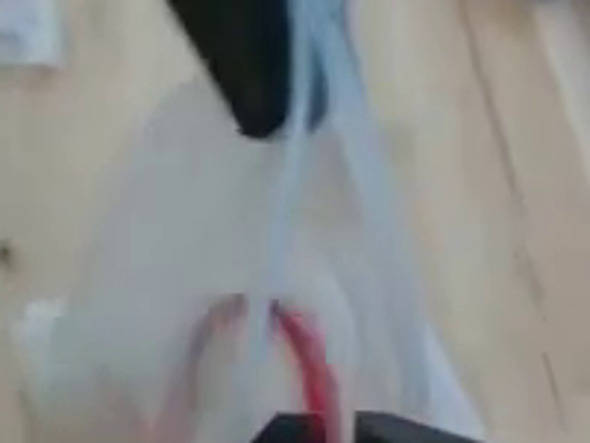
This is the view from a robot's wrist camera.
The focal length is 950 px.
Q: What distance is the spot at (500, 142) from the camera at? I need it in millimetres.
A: 444 mm from the camera.
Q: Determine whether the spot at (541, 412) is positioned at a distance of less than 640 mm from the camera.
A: Yes.
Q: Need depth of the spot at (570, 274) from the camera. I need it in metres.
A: Maybe 0.417 m.
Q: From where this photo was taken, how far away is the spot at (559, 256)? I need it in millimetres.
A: Around 420 mm.
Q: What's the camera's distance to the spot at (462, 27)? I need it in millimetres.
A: 477 mm or so.
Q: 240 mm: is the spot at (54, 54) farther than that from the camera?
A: Yes.
